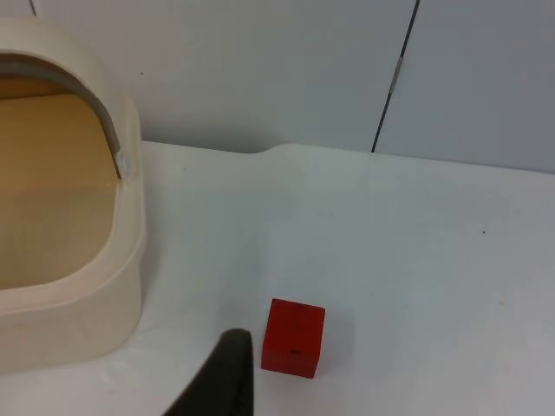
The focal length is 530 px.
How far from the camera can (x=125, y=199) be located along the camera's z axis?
0.432 metres

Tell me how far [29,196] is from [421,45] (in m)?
0.454

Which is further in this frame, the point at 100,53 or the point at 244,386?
the point at 100,53

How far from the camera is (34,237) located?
1.832 feet

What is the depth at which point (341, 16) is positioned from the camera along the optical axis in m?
0.540

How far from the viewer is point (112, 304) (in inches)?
16.73

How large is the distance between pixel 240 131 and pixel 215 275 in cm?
21.6

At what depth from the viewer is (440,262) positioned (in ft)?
1.934

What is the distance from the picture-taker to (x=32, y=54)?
0.347 meters

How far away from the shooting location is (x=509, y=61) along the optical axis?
56.2 cm

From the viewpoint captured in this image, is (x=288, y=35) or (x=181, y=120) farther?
(x=181, y=120)

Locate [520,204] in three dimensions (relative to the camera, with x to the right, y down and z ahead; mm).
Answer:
(299, -22, 654)

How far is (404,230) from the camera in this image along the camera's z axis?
614 mm

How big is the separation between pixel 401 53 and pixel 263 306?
12.02 inches

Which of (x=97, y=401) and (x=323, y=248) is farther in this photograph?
(x=323, y=248)

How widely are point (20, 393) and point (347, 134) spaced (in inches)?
17.95

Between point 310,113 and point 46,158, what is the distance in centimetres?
30.2

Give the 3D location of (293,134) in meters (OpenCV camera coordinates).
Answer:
(0.022, -0.114, 0.678)

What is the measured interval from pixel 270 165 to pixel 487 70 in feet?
0.881

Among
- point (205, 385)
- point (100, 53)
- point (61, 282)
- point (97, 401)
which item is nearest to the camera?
point (205, 385)

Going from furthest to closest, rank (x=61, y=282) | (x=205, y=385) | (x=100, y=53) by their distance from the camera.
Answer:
1. (x=100, y=53)
2. (x=61, y=282)
3. (x=205, y=385)

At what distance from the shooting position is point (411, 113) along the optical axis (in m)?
0.632

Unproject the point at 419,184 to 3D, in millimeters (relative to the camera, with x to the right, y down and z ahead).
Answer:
(178, -49, 663)
